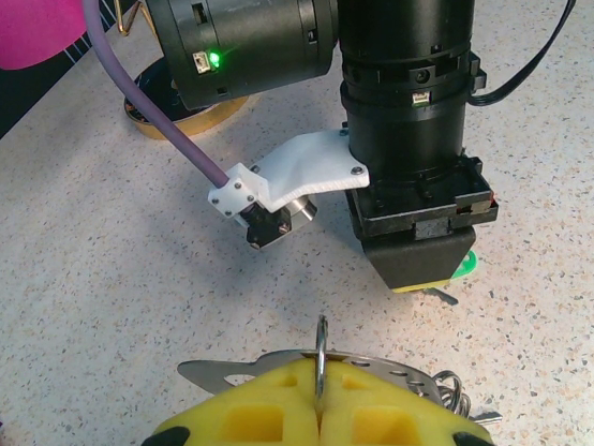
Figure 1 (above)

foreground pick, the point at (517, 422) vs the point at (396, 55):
The point at (396, 55)
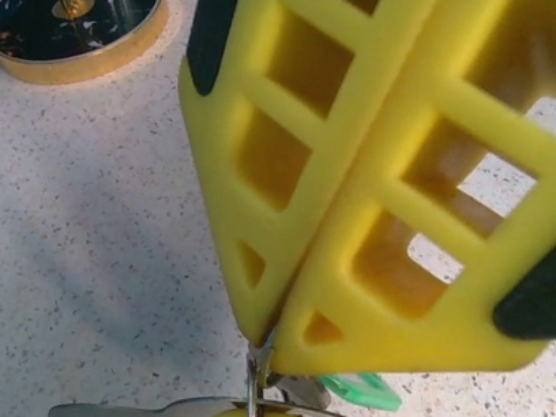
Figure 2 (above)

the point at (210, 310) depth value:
287 millimeters
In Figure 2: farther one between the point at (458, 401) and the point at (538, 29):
The point at (458, 401)
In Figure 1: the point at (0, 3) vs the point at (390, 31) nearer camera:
The point at (390, 31)
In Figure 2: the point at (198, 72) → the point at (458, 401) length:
233 millimeters
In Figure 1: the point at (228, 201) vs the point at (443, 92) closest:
The point at (443, 92)
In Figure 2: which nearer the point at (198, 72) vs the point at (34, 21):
The point at (198, 72)
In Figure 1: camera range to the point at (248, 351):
289 millimeters
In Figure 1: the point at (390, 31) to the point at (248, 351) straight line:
220 millimeters
